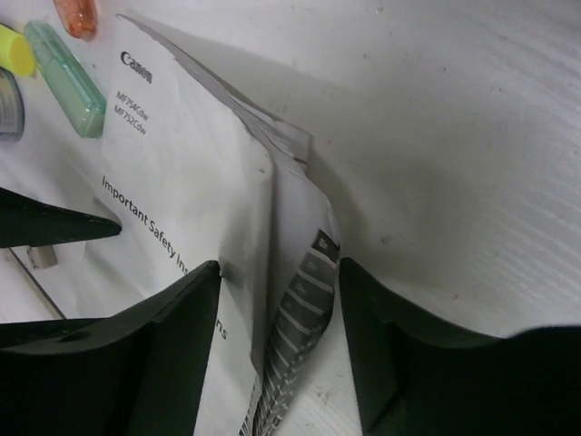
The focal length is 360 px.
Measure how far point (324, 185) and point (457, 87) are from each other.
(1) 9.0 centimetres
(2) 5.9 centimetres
2
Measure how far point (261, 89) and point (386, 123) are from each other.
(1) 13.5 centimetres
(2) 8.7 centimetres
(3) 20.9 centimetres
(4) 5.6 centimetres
4
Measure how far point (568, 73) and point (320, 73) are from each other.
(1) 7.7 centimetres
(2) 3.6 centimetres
1
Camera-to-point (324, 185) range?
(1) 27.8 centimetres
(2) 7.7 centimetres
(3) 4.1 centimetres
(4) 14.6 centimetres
4
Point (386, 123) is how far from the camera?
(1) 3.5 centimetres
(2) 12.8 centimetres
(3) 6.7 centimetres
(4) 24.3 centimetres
2
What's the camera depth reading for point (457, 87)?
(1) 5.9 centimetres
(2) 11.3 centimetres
2
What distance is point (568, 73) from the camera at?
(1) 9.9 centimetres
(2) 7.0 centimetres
1
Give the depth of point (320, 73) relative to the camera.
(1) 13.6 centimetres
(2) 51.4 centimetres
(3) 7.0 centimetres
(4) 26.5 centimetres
1
